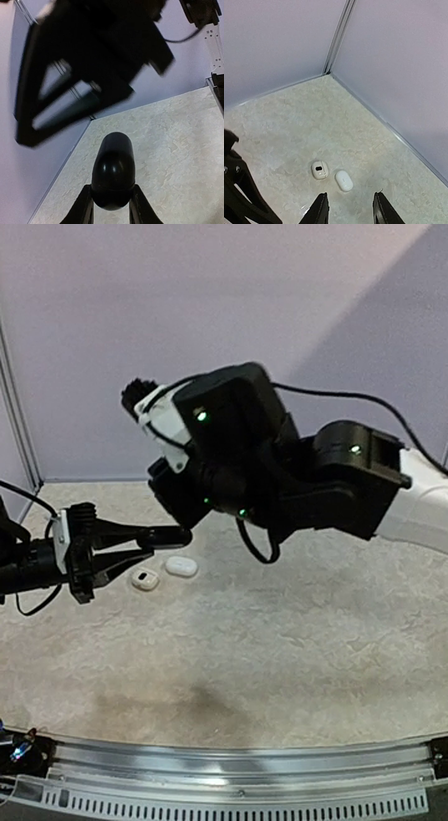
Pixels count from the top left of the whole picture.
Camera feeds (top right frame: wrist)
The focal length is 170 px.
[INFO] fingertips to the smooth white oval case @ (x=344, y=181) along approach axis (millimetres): 271
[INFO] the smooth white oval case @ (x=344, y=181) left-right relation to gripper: left
